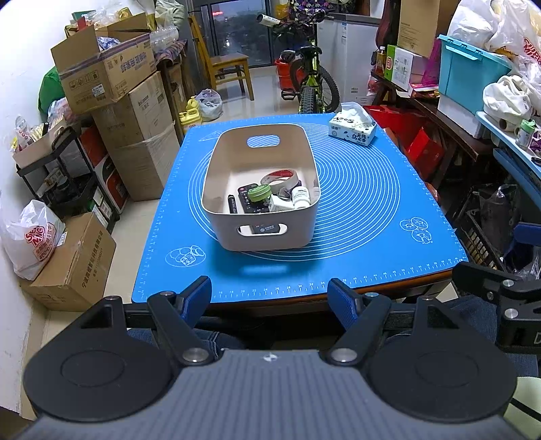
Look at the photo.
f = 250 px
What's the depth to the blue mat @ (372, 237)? 47.4 cm.
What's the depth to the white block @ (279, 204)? 50.2 cm.
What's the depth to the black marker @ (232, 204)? 54.3 cm.
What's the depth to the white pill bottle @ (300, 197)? 51.0 cm.
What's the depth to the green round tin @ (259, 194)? 50.4 cm.
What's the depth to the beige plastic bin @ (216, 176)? 52.2 cm.
